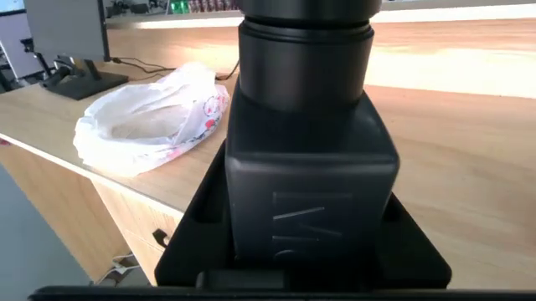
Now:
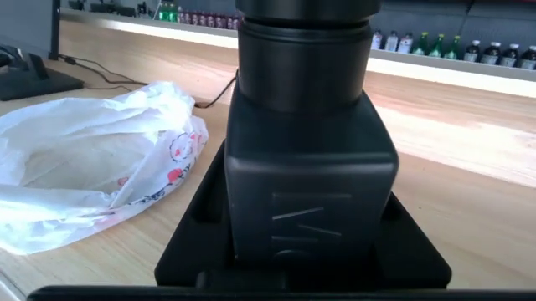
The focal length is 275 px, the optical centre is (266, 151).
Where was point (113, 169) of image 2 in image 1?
[167, 129]
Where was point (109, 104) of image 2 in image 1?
[154, 87]
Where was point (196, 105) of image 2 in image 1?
[217, 78]
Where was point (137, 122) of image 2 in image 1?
[176, 97]
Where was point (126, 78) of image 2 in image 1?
[159, 66]
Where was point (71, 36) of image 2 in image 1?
[112, 41]
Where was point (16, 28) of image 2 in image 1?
[76, 42]
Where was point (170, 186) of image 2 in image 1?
[208, 131]
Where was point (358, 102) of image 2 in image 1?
on the gripper
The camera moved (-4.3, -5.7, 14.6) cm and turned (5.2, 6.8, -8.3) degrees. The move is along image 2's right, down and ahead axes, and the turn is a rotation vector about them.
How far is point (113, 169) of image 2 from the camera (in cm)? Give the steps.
Match in image 1: (167, 129)
Lens distortion: small
With the camera's turn undone = (167, 129) rotated by (-5.2, -6.8, 8.3) degrees = (132, 136)
Shift in y = 136 - 169 = -33 px
Pixels from centre = 136 - 151 = -15 px
Depth = (focal length · move down - pixels from centre · move ahead) / shift = (275 · (-5.7) - (-15) · 14.6) / (-33) = (-1567.5 - (-219)) / (-33) = -1348.5 / (-33) = 40.9 cm
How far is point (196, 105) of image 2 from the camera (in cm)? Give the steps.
Match in image 1: (217, 78)
Lens distortion: small
With the camera's turn undone = (217, 78) rotated by (-5.2, -6.8, 8.3) degrees = (193, 94)
Shift in y = 94 - 105 = -11 px
Pixels from centre = 94 - 151 = -57 px
Depth = (focal length · move down - pixels from centre · move ahead) / shift = (275 · (-5.7) - (-57) · 14.6) / (-11) = (-1567.5 - (-832.2)) / (-11) = -735.3 / (-11) = 66.8 cm
